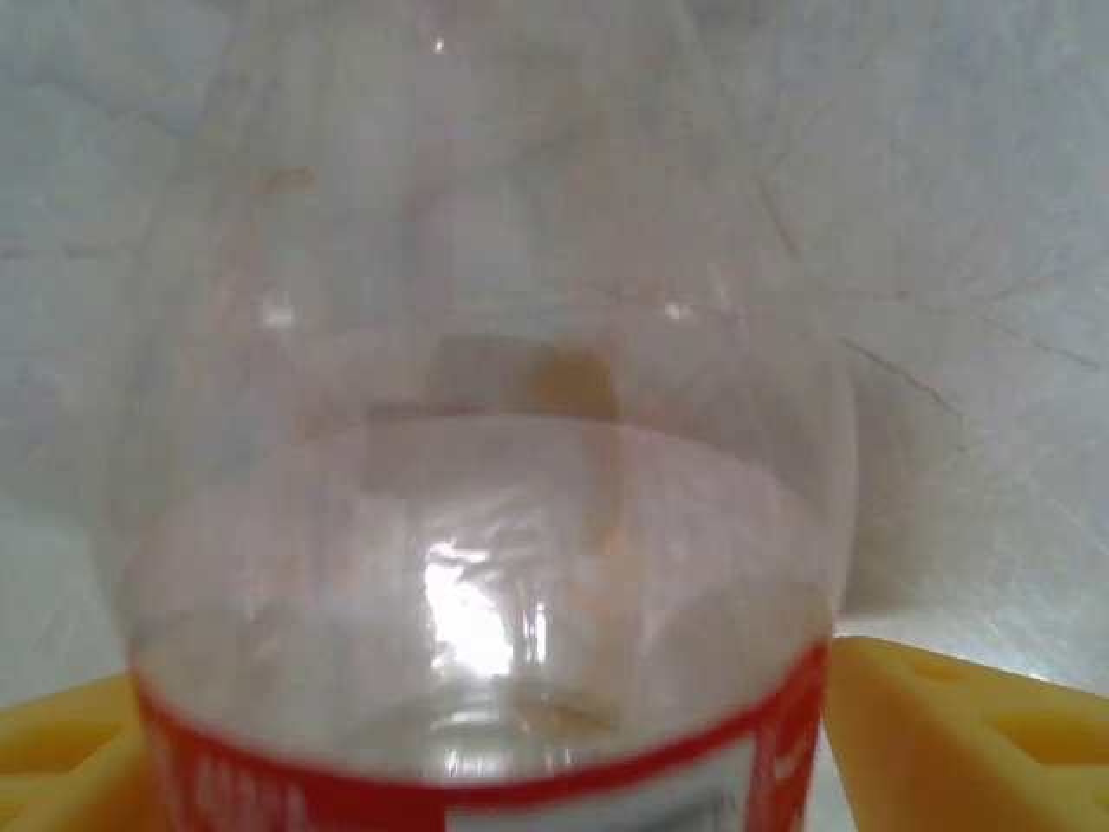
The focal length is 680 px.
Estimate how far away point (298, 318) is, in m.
0.093
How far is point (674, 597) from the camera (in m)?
0.094
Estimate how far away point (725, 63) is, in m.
0.078
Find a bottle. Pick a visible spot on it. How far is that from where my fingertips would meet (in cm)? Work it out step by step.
Where the fingertips would meet: at (550, 675), depth ≈ 9.3 cm
Bottle: at (475, 494), depth ≈ 9.4 cm
Ahead = object depth - fingertip depth = 9.4 - 9.3 = 0.1 cm
Right of the fingertips ≈ -1.0 cm
Down from the fingertips ≈ -2.5 cm
Total distance = sqrt(ahead^2 + right^2 + down^2) = sqrt(0.1^2 + (-1.0)^2 + (-2.5)^2) = 2.7 cm
